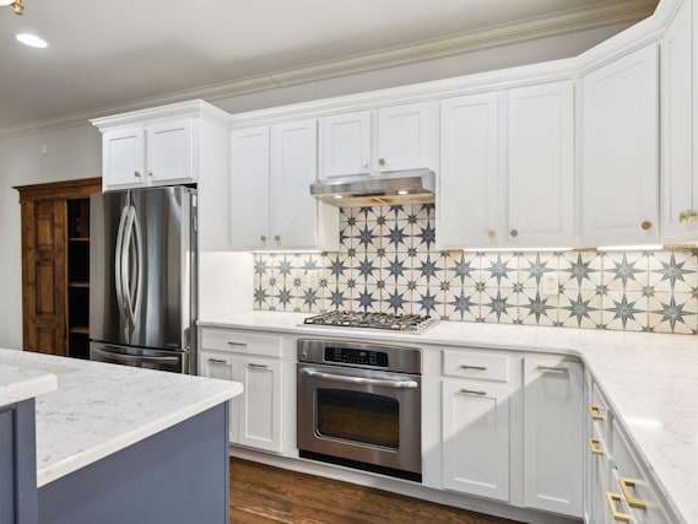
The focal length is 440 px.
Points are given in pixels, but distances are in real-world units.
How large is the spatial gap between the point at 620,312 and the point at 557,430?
2.79 feet

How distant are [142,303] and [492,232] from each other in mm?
2343

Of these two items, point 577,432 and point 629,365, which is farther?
point 577,432

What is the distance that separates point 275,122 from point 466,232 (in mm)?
1543

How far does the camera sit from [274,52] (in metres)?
3.11

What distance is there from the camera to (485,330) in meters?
2.51

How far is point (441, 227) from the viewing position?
2.60 meters

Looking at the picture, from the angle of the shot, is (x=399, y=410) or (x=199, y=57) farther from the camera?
(x=199, y=57)

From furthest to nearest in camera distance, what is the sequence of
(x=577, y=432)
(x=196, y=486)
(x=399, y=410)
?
(x=399, y=410) → (x=577, y=432) → (x=196, y=486)

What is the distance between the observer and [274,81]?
11.5ft

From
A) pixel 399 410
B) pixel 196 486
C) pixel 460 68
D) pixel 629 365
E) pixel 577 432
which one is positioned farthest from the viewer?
pixel 460 68

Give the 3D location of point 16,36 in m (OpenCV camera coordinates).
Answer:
(-2.16, -1.47, 2.92)

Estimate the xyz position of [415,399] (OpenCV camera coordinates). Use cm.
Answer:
(36, 74, 235)

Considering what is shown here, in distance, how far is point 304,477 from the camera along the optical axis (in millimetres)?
2706

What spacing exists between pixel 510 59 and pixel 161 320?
2.88m

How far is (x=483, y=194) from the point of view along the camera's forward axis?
8.17 feet

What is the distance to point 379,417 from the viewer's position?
247 cm

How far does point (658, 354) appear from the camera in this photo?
1.86 meters

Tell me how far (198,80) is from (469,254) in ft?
8.54

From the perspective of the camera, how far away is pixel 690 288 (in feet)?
7.59

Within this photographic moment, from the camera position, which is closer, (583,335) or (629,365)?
(629,365)

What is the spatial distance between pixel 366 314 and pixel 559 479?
57.4 inches

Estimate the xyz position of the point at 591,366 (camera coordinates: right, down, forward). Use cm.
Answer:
(94, 40, 168)
